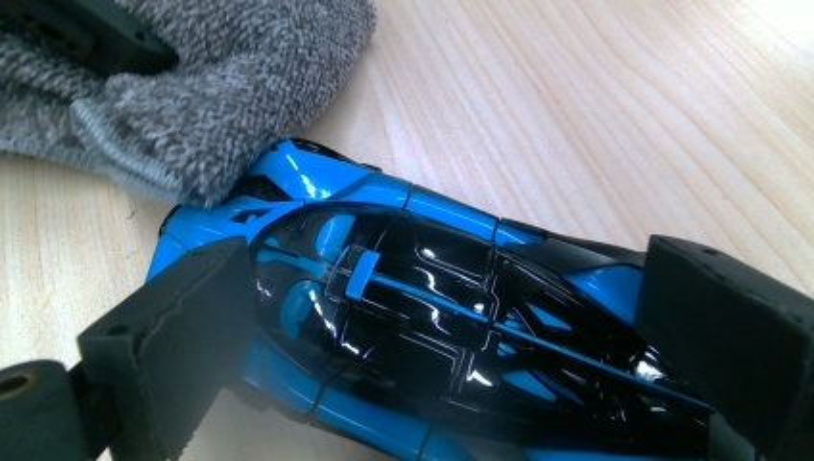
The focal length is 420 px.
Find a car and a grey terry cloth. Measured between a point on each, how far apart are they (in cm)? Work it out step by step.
Car: pixel (448, 314), depth ≈ 8.6 cm
Grey terry cloth: pixel (171, 129), depth ≈ 11.0 cm
Difference across the image ≈ 8.3 cm
Depth difference = 11.0 - 8.6 = 2.4 cm
Total distance = √(difference across the image² + depth difference²) = √(8.3² + 2.4²) = 8.6 cm
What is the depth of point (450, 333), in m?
0.085
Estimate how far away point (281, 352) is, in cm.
9.5
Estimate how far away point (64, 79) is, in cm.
12.2
